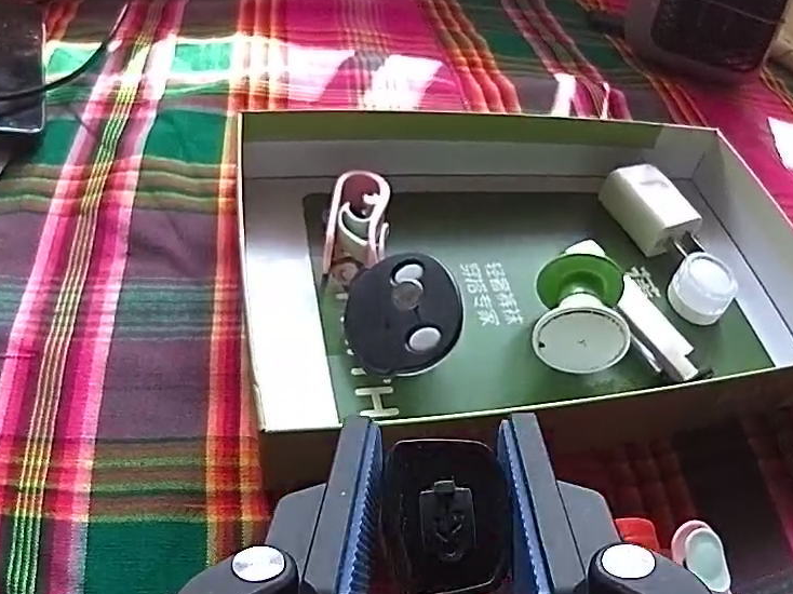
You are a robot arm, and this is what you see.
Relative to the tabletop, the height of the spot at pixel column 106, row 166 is 0 inches.
